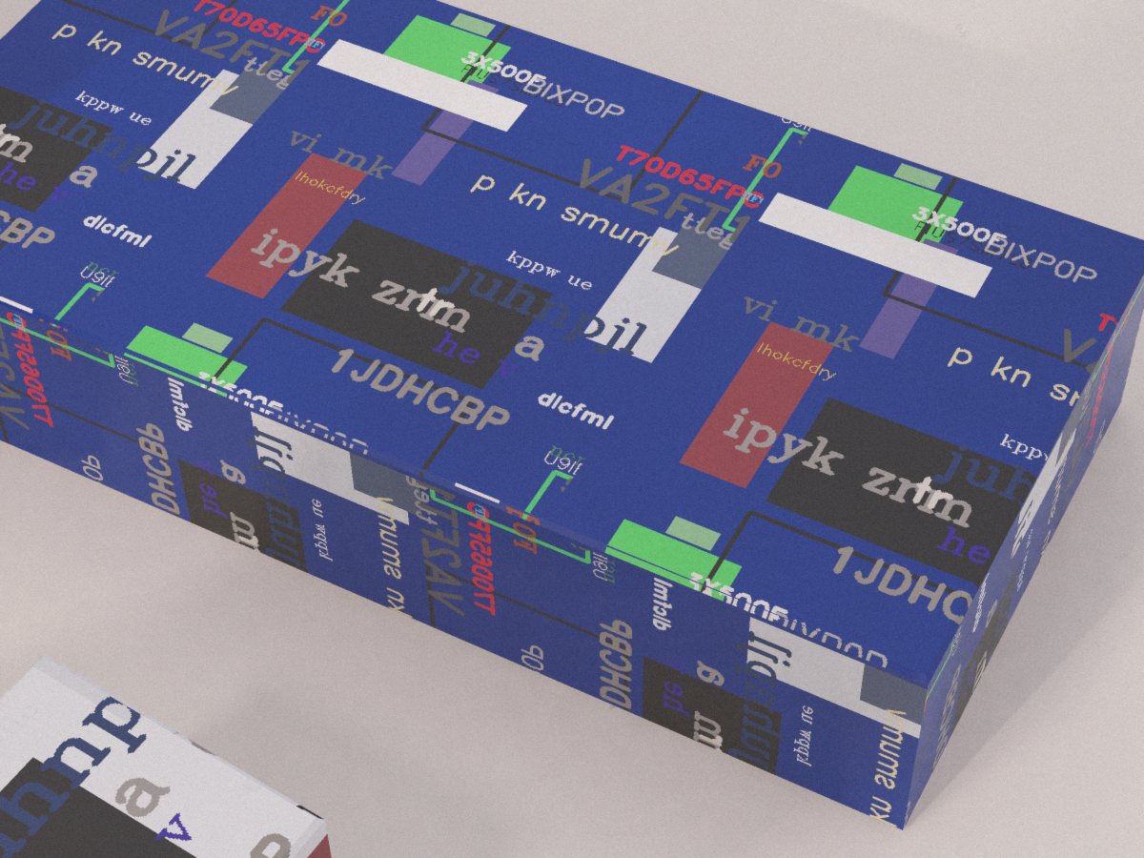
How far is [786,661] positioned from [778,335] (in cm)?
5.3

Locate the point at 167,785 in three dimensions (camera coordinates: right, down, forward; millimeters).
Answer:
(-51, 45, 307)

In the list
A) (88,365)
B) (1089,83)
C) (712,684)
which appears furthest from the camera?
(1089,83)

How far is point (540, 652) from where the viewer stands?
361mm

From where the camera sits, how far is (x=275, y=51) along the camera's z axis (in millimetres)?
402

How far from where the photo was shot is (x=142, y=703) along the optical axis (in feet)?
1.192

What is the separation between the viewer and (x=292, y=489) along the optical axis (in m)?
0.363

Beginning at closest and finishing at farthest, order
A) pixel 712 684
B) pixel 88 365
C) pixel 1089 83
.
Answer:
pixel 712 684 → pixel 88 365 → pixel 1089 83

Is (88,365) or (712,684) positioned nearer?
(712,684)

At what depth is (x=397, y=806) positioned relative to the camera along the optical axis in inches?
13.82

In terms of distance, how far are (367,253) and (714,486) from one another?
0.226 feet

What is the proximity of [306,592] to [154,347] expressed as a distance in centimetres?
4.6

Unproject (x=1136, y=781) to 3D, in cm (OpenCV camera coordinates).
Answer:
(8.2, 5.1, 35.2)

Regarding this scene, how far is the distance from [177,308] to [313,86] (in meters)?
0.052

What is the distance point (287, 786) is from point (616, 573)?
0.060 m

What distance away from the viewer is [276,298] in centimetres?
36.5

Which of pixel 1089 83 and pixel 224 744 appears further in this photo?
pixel 1089 83

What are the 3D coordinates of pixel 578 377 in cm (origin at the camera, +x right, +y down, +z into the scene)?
(0.1, -0.8, 35.4)

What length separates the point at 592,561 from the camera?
33.7 cm

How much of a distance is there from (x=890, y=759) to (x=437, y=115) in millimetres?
129

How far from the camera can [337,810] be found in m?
0.351

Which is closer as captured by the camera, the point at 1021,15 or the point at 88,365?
the point at 88,365

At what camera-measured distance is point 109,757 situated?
310 mm
